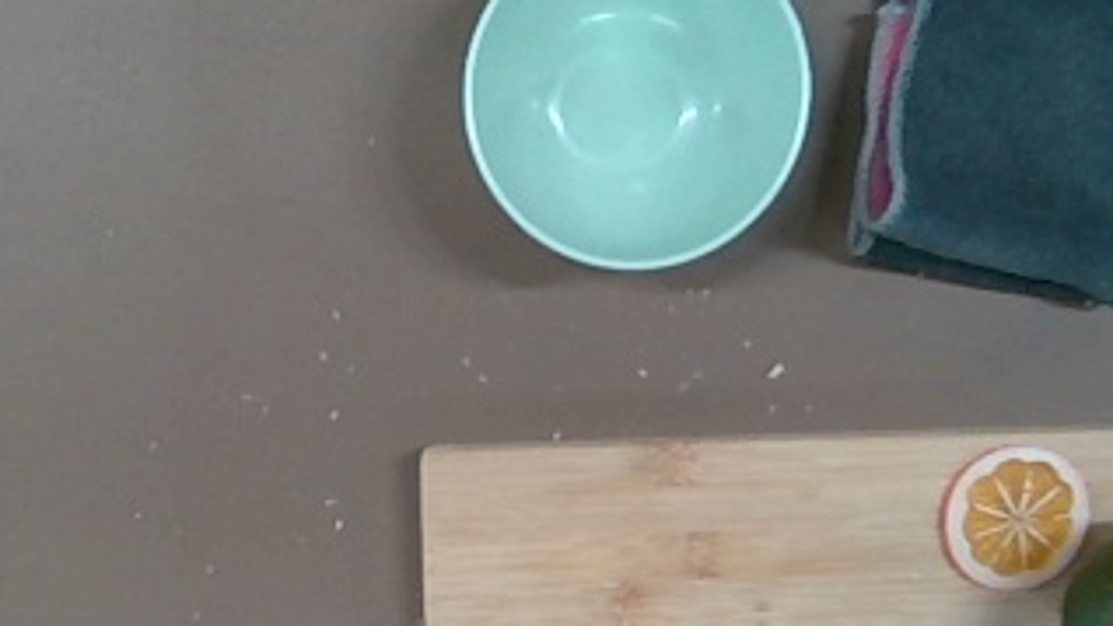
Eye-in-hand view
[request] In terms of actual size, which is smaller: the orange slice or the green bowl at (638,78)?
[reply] The orange slice.
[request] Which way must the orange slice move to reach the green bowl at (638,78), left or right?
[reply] Left.
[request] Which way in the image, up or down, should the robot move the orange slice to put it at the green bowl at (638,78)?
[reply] Up.
